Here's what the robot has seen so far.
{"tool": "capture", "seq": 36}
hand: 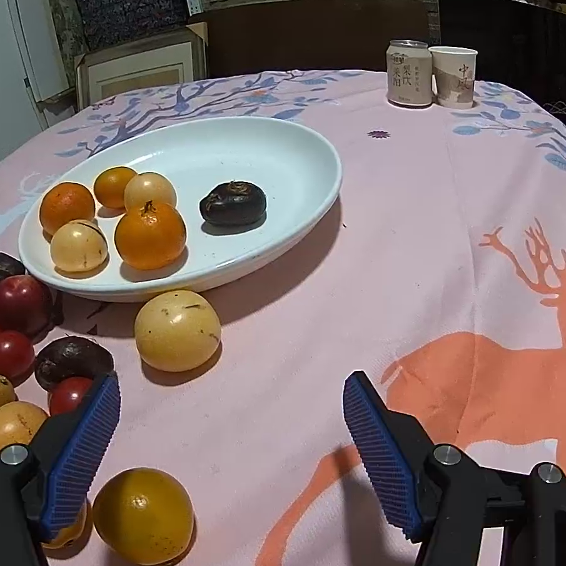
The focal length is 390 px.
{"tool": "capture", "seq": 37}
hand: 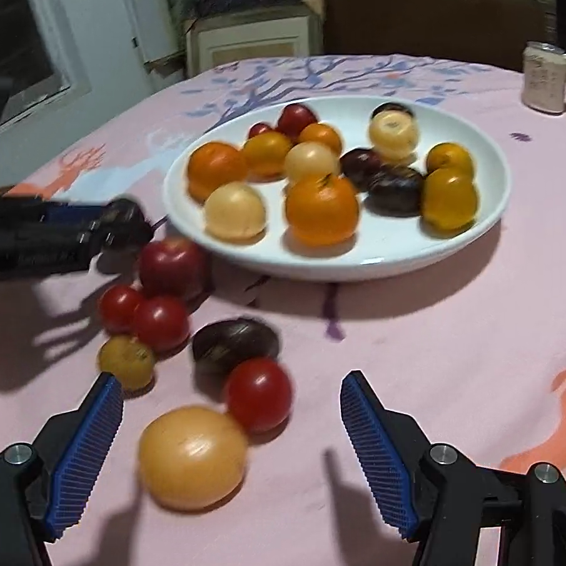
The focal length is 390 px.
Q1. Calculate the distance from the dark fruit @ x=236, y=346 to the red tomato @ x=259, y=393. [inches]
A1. approx. 0.9 inches

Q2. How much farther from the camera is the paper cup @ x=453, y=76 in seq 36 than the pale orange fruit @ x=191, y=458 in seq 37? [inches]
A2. 10.9 inches

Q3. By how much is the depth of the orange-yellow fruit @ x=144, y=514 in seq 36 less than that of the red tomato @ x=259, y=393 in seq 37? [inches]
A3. 1.5 inches

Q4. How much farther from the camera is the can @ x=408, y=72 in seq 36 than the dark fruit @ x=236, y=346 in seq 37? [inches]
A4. 10.1 inches

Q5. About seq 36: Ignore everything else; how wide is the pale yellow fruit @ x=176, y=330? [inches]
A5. approx. 1.7 inches

